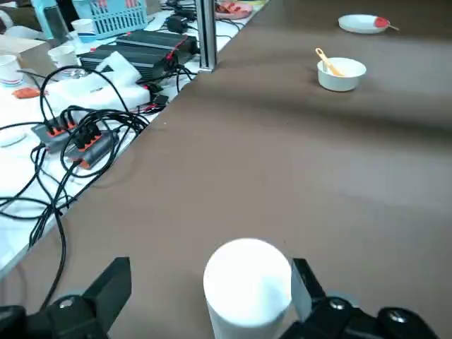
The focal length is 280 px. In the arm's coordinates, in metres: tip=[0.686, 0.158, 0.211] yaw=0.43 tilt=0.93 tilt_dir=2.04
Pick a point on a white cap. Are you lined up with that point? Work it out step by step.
White cap: at (247, 282)
Where the gripper would land if it went straight down: (217, 283)
Gap right in the picture ≈ 0.019 m
Gap up in the picture ≈ 0.000 m
Picture right, in the arm's axes = (cos(yaw), sin(yaw)) = (cos(0.43), sin(0.43)) = (0.909, 0.417)
Picture up, in the arm's axes = (-sin(yaw), cos(yaw)) = (-0.417, 0.909)
Move = gap right * picture right + gap up * picture up = 0.019 * (0.909, 0.417) + 0.000 * (-0.417, 0.909) = (0.017, 0.008) m
Target = tip + move = (0.686, 0.158) + (0.017, 0.008) = (0.703, 0.166) m
Length of the move = sqrt(0.017^2 + 0.008^2) = 0.019 m
Lined up (within 0.02 m)? 0.019 < 0.02, so yes
